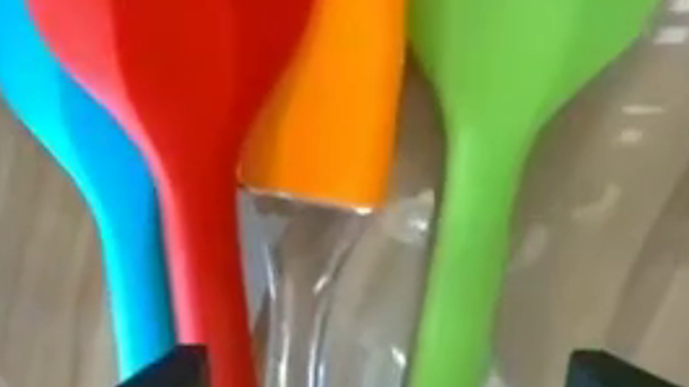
**From this vantage point, how far off is the point at (162, 22)? Reply in plain English.**
Around 105 millimeters.

**For this image, determine the depth of the red spatula near (193, 71). Reply in plain English.**
109 millimeters, roughly.

**what depth is the point at (646, 227) at
Reply in plain English.**
Estimated at 132 millimeters.

**How far away from the viewer does the point at (521, 141) sit? Reply in plain English.**
Roughly 121 millimeters.

**Give an estimate of the distance between the red spatula near (193, 71) and the point at (110, 66). Reply in plain English.**
About 10 millimeters apart.

**Give me the depth of the point at (110, 66). Reply in plain English.**
Depth: 107 millimeters.

